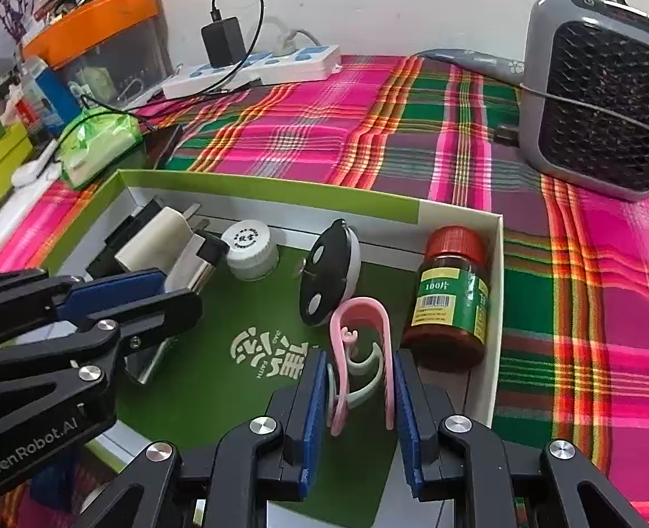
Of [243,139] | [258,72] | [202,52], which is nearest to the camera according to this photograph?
[243,139]

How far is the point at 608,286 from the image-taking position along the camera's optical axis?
0.136 m

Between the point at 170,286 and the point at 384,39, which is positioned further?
the point at 384,39

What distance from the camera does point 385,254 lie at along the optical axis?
16.9cm

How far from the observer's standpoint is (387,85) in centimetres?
33.1

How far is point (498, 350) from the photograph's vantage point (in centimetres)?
9.7

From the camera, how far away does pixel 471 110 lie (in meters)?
0.272

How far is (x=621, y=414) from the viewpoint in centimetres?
9.6

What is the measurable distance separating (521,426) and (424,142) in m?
0.200

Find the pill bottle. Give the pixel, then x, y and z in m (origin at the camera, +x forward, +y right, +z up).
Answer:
[450, 300], at (0.116, 0.044, -0.013)

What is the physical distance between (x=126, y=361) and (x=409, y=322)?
4.97 inches

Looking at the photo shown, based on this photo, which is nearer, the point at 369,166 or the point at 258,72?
the point at 369,166

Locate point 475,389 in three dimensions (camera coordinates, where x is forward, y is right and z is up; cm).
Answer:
(11.1, 5.4, -4.6)

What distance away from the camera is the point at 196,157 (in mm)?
280

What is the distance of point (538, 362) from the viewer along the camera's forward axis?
0.123 metres

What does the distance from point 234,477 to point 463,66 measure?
1.449ft

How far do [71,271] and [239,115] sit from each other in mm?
222

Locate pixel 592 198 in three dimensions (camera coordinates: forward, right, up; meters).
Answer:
(0.180, 0.181, 0.046)

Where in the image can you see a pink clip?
(360, 339)
